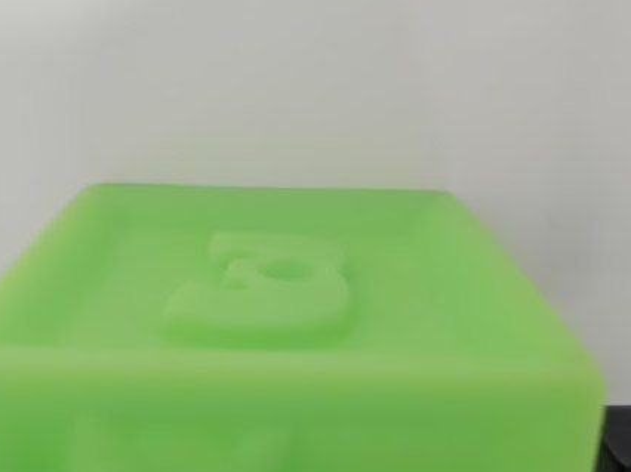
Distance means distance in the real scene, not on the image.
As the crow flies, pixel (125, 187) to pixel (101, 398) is 5.0 centimetres.
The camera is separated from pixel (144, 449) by 6.2 centimetres.
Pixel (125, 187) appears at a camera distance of 10.6 centimetres.
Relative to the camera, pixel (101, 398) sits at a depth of 6.1 centimetres.
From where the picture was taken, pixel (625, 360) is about 12.1 centimetres away.
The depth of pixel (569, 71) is 10.6 centimetres.
